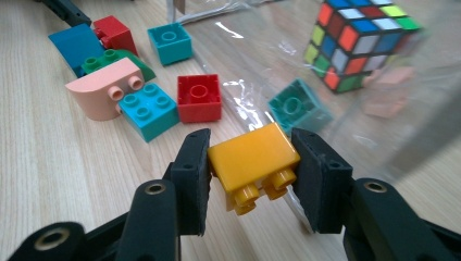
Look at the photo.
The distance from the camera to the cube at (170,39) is 213 mm.
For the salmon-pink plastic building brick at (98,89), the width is 34 mm.
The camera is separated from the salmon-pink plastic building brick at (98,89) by 161 mm.
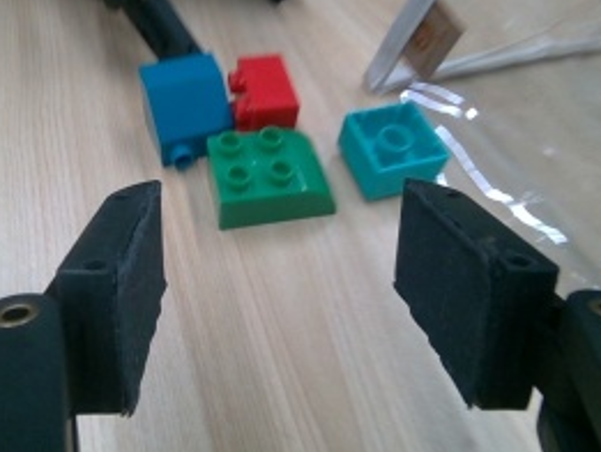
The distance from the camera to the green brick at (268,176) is 185 mm.
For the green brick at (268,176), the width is 41 mm.
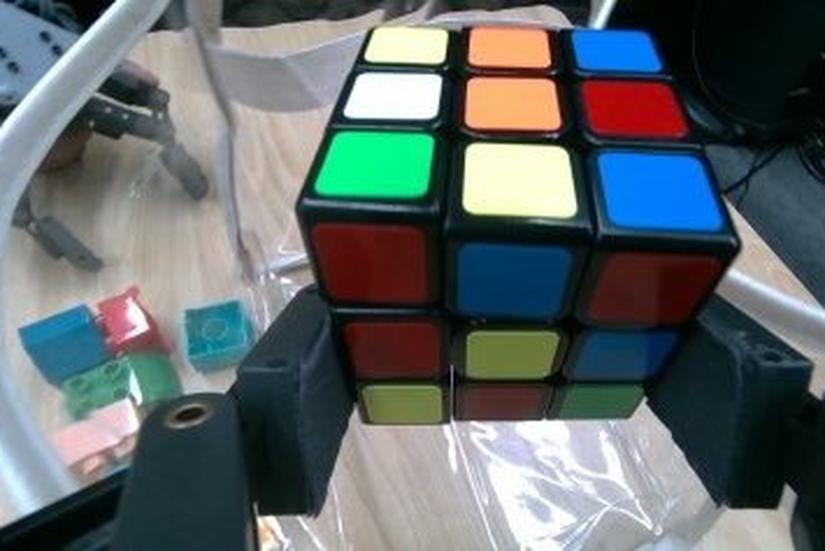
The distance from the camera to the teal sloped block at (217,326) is 287 mm.
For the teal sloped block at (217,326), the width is 34 mm.
